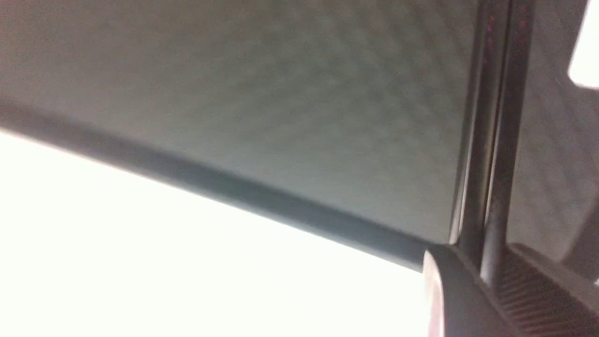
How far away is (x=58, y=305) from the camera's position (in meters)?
0.292

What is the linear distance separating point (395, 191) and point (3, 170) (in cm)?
24.1

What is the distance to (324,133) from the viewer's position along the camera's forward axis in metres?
0.238

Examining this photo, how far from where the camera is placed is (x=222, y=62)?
9.16 inches

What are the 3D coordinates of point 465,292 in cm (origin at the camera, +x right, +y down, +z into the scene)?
(3.7, 2.7, 9.5)

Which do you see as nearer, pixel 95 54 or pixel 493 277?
pixel 493 277

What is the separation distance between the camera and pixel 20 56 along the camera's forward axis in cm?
24.5

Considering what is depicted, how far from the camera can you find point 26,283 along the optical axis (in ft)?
0.954

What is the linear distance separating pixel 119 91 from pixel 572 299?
0.237 meters

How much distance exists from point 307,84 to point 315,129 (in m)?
0.026

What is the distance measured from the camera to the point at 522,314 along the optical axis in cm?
9.8

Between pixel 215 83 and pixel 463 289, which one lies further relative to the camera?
pixel 215 83

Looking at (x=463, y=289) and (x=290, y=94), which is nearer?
(x=463, y=289)

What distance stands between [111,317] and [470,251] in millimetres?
255

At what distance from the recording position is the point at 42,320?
0.981ft

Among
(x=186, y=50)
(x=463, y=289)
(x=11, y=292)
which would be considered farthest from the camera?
(x=11, y=292)

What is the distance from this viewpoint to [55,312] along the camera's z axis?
295 millimetres

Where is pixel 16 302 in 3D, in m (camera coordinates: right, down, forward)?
(-0.198, 0.092, 0.298)

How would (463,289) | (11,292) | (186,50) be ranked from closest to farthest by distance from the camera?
1. (463,289)
2. (186,50)
3. (11,292)

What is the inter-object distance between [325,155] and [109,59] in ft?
0.438

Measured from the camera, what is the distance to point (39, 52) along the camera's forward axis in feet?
0.798

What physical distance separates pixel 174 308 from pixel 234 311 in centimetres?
4.0

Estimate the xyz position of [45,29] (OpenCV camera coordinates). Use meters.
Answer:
(-0.142, -0.080, 0.238)
